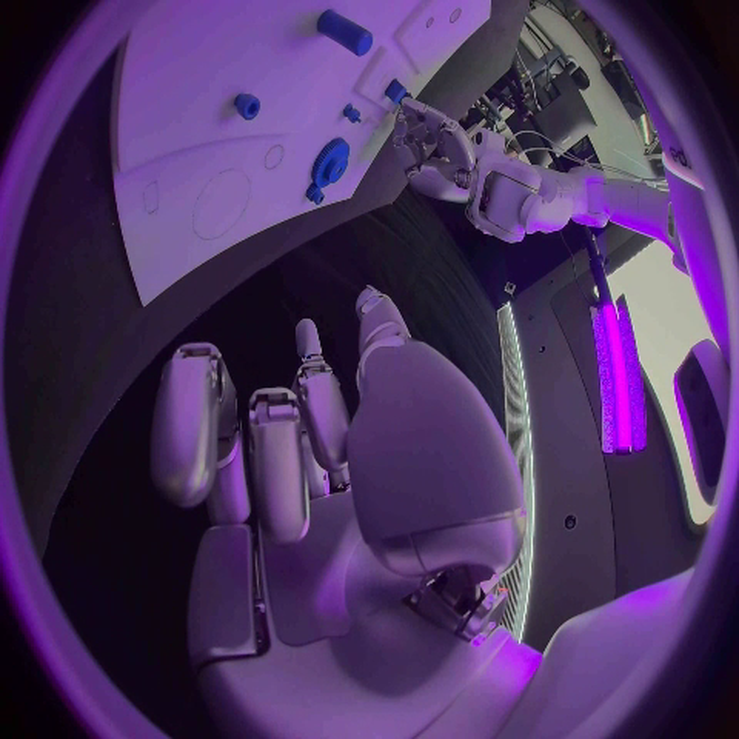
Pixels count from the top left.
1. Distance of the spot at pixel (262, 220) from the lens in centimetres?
roughly 21.3 cm
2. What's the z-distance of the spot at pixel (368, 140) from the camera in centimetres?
roughly 25.4 cm
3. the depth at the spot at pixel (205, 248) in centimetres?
roughly 16.0 cm
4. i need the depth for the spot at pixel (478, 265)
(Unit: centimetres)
roughly 255.2 cm
